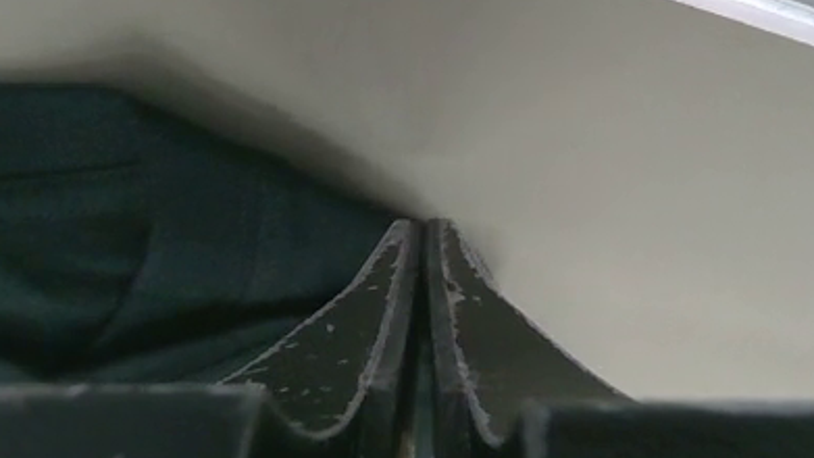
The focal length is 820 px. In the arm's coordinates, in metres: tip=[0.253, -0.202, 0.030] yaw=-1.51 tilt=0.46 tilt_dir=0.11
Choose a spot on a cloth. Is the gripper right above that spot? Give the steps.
Cloth: pixel (30, 223)
Spot straight below the gripper: (426, 187)
Error right in the image ≈ -0.081 m
Error up in the image ≈ -0.007 m
Image right, in the arm's axes = (cos(yaw), sin(yaw)) = (cos(-1.51), sin(-1.51)) = (0.061, -0.998)
Image up, in the arm's axes = (-sin(yaw), cos(yaw)) = (0.998, 0.061)
Move = error right * image right + error up * image up = -0.081 * (0.061, -0.998) + (-0.007) * (0.998, 0.061) = (-0.012, 0.080) m
Goal = tip + move = (0.253, -0.202) + (-0.012, 0.080) = (0.241, -0.122) m
Length of the move = sqrt((-0.012)^2 + 0.080^2) = 0.081 m
Lined up (within 0.02 m)? 0.081 >= 0.02, so no
